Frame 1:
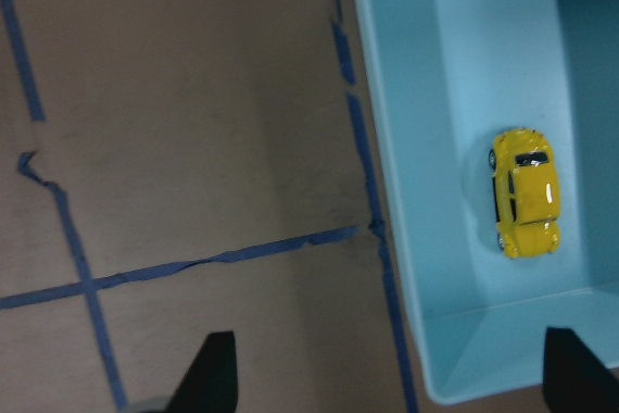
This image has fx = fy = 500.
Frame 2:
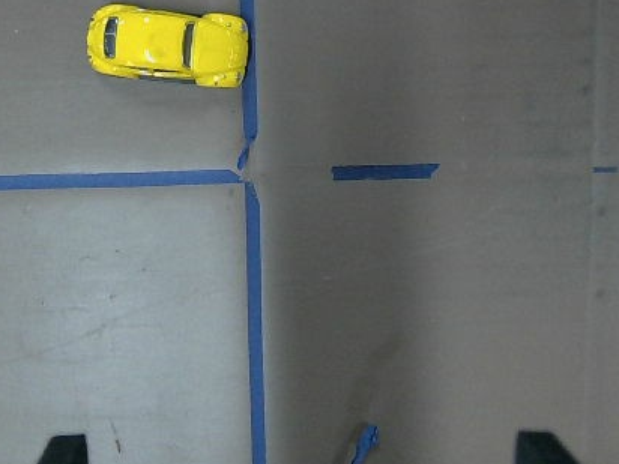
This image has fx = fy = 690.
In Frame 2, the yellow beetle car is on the left.
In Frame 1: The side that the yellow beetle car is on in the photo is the right.
